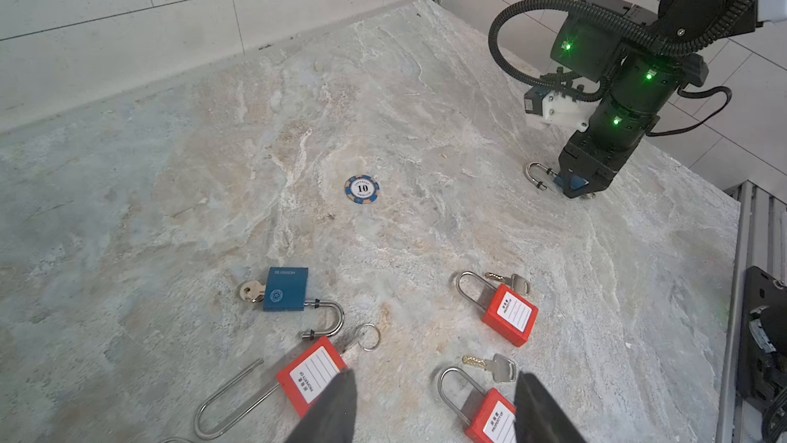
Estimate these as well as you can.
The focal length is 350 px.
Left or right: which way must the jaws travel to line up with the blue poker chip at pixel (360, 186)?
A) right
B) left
B) left
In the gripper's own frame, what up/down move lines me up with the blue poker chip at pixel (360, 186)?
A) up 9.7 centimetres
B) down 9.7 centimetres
B) down 9.7 centimetres
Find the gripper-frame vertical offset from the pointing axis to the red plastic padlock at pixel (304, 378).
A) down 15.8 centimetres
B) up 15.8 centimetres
A) down 15.8 centimetres
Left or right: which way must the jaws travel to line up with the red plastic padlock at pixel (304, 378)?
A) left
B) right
A) left
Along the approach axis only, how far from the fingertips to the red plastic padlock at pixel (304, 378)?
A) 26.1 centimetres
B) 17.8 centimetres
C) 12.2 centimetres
C) 12.2 centimetres
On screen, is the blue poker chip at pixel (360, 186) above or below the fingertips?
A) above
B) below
A) above
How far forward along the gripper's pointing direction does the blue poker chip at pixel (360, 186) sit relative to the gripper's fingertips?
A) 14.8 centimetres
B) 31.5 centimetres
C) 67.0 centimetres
B) 31.5 centimetres
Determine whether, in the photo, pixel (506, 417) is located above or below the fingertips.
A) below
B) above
A) below
